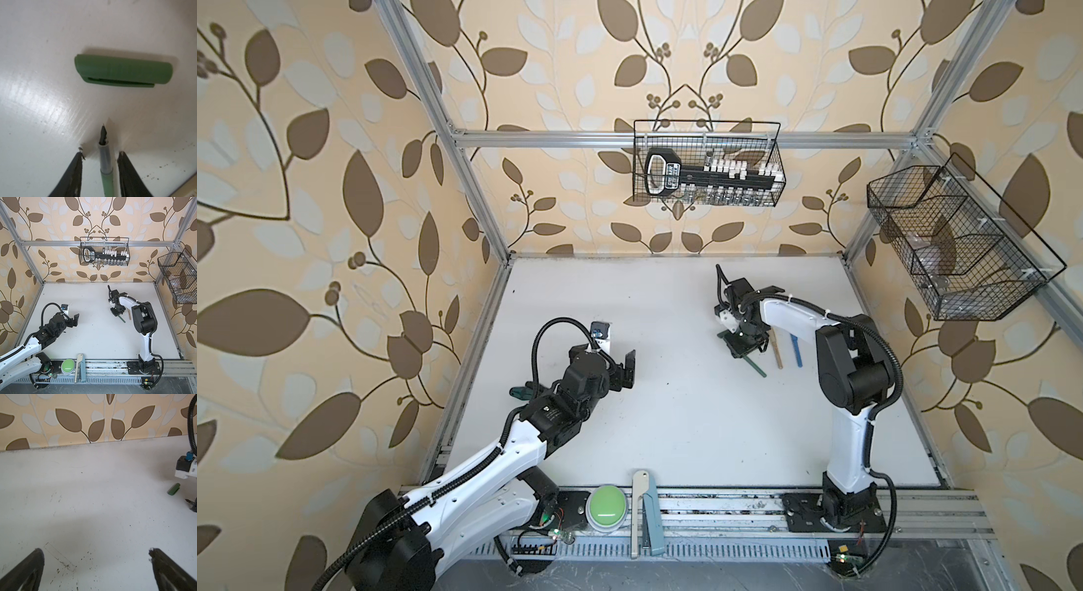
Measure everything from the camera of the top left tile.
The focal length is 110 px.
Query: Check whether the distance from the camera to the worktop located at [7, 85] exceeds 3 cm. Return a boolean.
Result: true
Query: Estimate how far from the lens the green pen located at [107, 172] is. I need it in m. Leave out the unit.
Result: 0.103
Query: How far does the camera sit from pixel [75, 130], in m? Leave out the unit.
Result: 0.093
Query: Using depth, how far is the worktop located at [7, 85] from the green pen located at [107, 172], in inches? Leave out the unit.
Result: 4.1
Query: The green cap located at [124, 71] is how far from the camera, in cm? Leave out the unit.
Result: 6.6
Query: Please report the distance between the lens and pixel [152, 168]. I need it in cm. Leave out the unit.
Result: 11.2
